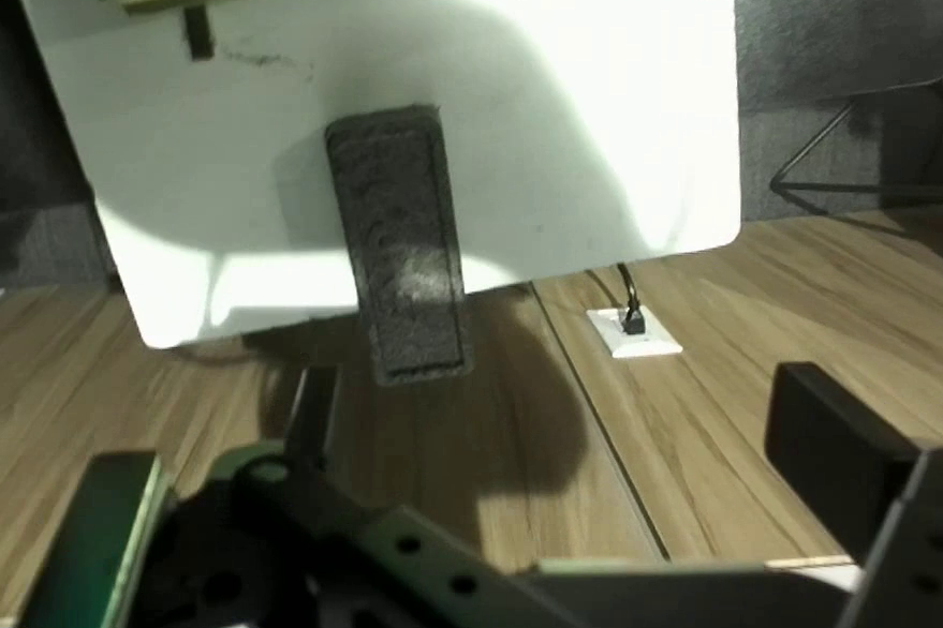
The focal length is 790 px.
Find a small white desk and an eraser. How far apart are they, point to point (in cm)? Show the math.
Small white desk: at (206, 161), depth ≈ 36.4 cm
Eraser: at (398, 245), depth ≈ 34.5 cm
Gap in the image plane ≈ 9.8 cm
Depth gap = 36.4 - 34.5 = 1.9 cm
Distance = √(gap in the image plane² + depth gap²) = √(9.8² + 1.9²) = 10.0 cm
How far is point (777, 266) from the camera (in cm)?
121.1
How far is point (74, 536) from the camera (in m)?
0.098
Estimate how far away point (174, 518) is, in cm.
10.7
